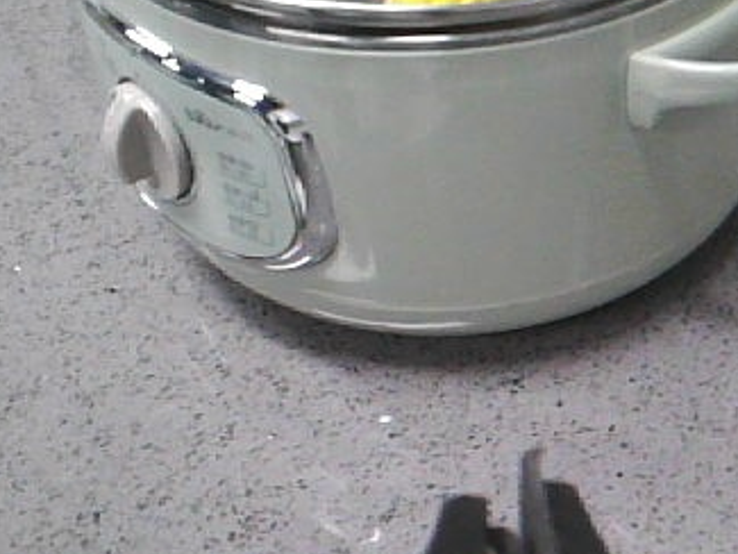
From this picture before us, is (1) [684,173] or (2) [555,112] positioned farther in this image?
(1) [684,173]

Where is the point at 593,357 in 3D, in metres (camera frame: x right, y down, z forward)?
(0.079, 0.028, 0.388)

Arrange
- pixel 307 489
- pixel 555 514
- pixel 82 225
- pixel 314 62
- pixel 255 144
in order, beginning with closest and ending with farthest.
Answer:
pixel 555 514 → pixel 314 62 → pixel 255 144 → pixel 307 489 → pixel 82 225

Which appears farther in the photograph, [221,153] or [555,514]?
[221,153]

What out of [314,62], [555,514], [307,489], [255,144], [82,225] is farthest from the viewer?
[82,225]

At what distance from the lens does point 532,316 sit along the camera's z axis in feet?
1.211

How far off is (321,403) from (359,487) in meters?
0.039

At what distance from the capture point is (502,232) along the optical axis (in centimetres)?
34.0

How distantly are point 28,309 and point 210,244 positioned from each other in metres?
0.102

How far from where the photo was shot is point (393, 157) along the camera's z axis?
0.321m

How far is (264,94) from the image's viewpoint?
1.049 ft

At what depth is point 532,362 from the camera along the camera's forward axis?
39.0 cm

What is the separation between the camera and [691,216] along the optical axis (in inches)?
14.37

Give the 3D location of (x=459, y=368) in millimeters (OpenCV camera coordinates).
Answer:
(32, 32, 392)

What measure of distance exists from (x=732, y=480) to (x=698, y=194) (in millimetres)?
93

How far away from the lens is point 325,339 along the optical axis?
410 millimetres

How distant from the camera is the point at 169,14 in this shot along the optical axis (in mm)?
329

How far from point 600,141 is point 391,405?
0.394 ft

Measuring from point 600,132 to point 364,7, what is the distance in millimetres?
78

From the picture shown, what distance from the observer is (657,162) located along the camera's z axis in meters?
0.336

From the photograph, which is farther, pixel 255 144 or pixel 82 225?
pixel 82 225

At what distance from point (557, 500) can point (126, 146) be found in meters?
0.274

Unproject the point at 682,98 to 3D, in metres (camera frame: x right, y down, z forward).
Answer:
(0.087, -0.050, 0.304)
